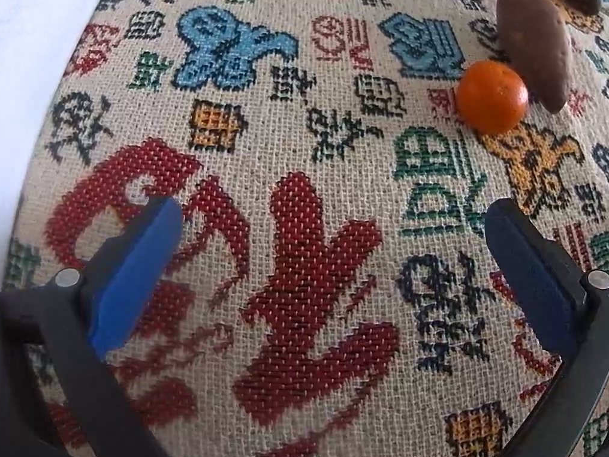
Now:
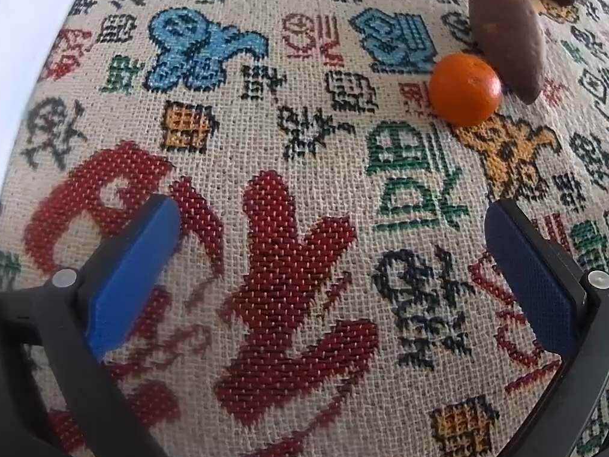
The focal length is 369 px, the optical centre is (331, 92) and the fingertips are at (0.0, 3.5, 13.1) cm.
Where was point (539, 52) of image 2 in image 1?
[565, 62]
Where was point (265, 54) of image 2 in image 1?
[295, 55]
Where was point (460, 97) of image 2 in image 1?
[487, 104]
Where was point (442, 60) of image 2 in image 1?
[470, 67]
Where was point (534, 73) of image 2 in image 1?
[561, 83]
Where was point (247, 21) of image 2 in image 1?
[276, 22]
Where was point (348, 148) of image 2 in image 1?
[376, 152]
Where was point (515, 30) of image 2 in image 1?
[542, 39]
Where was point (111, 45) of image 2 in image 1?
[139, 41]
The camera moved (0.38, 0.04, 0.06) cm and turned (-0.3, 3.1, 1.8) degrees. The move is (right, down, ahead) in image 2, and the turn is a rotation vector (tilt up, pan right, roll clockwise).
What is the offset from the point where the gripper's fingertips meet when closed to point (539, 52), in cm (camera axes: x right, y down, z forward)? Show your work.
Match in image 1: (565, 62)
Lens distortion: too large to triangulate
Estimated depth ≈ 15.7 cm
Right of the camera ≈ 10.0 cm
Down from the camera ≈ -1.9 cm
From the fingertips = (right, down, depth) - fingertips = (10.0, -1.9, 15.7) - (0.0, 3.5, 13.1) = (10.0, -5.4, 2.6) cm
Between the fingers? no
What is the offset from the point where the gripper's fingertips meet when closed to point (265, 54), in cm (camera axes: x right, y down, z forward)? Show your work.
Match in image 1: (295, 55)
Lens distortion: small
Corrected for the turn = (295, 55) rotated by (0.3, -3.1, -1.8) degrees = (274, 54)
Disparity in x = 274 - 265 = 9 px, too small to triangulate
Estimated depth ≈ 16.4 cm
Right of the camera = (x - centre x) · depth / focal length = (265 - 331) · 16.4 / 369 = -2.9 cm
Down from the camera = (y - centre y) · depth / focal length = (54 - 92) · 16.4 / 369 = -1.7 cm
From the fingertips = (right, down, depth) - fingertips = (-2.9, -1.7, 16.4) - (0.0, 3.5, 13.1) = (-2.9, -5.2, 3.3) cm
Between the fingers? no
